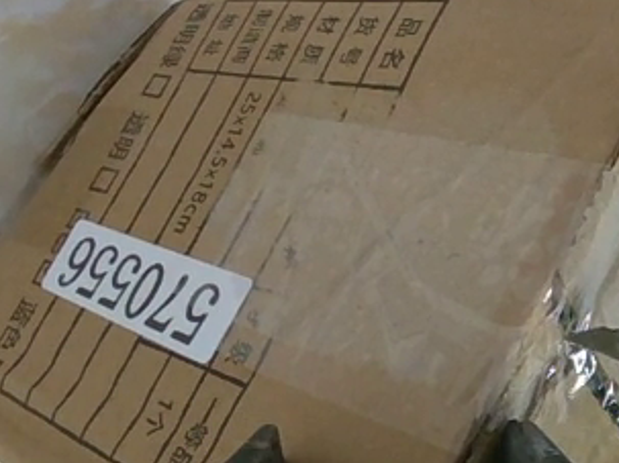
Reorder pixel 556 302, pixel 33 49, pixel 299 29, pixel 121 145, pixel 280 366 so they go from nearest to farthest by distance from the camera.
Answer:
pixel 556 302 < pixel 280 366 < pixel 299 29 < pixel 121 145 < pixel 33 49

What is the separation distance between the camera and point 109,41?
0.28 m

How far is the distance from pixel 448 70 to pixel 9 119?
15.0 cm

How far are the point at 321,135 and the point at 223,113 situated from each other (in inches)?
1.40

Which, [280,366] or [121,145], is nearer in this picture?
[280,366]

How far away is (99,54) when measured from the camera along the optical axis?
0.28m

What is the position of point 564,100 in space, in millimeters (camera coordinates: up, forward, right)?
(22, 147, 43)

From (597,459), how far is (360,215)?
0.06m

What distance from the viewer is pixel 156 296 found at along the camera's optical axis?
0.19m

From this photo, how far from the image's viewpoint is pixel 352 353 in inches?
5.76

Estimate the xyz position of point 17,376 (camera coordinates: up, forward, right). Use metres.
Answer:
(-0.034, 0.207, -0.066)

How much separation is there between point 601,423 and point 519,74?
6.4 centimetres

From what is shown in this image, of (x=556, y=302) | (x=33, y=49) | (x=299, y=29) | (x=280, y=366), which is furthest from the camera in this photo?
(x=33, y=49)

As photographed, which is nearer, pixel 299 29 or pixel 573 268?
pixel 573 268

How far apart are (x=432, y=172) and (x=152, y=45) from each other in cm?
11.7

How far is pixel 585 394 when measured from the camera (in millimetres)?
145

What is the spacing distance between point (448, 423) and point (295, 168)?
0.07 metres

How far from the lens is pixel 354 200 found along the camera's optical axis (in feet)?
0.54

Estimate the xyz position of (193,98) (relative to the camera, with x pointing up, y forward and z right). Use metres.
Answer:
(0.031, 0.219, -0.027)

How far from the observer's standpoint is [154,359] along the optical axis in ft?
0.58

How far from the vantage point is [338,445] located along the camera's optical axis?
0.14 meters

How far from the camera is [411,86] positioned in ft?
0.56

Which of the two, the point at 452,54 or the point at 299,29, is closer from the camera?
the point at 452,54
